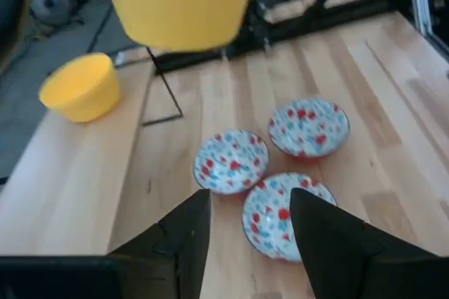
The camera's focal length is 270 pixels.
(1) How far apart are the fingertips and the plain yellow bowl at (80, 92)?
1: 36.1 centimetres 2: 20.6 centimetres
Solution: 1
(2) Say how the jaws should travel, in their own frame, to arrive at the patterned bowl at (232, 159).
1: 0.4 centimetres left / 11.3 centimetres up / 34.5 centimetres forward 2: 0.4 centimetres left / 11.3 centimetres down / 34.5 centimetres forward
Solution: 2
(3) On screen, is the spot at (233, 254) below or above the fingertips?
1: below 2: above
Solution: 1
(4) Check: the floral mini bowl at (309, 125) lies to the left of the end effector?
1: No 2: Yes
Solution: 1
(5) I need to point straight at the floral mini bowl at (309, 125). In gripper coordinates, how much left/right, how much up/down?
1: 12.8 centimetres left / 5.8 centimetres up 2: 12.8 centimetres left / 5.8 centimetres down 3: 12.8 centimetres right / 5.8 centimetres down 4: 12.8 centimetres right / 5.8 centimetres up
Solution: 3
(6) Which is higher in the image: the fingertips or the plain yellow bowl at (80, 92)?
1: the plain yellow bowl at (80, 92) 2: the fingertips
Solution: 1
